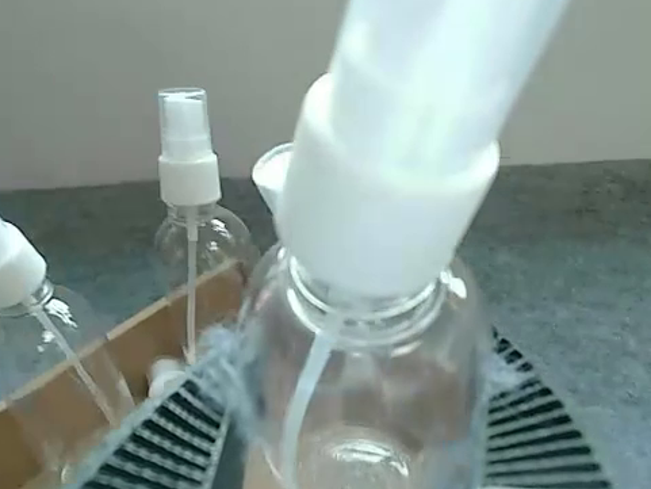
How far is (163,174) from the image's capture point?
23.4 cm

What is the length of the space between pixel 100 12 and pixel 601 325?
0.366m

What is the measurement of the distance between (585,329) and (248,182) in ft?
0.852

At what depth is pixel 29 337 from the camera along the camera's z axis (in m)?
0.206

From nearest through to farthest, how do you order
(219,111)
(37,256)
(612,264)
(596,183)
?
(37,256)
(612,264)
(596,183)
(219,111)

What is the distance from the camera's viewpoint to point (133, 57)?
430 millimetres

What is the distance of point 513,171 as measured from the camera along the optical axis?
43.3 cm

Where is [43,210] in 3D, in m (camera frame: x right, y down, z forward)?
(-0.215, -0.026, 0.464)

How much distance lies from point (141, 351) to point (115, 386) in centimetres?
4.2

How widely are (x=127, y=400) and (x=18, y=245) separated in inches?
3.80

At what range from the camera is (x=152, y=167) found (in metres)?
0.481

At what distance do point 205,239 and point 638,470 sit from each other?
0.195 m

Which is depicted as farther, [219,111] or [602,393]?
[219,111]

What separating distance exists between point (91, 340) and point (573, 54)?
0.350 m

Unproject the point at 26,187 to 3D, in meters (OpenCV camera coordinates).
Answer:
(-0.246, -0.047, 0.499)

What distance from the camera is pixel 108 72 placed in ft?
1.437

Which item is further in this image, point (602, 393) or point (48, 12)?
point (48, 12)

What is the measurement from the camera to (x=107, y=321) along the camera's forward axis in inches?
13.81

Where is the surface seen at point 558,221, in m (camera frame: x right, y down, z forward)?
(0.144, -0.014, 0.382)

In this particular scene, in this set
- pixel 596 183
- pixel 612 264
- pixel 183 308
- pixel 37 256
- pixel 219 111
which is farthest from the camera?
pixel 219 111

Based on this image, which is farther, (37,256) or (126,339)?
(126,339)

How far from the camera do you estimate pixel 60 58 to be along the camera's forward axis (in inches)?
17.10

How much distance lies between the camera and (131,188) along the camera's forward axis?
47.5 centimetres
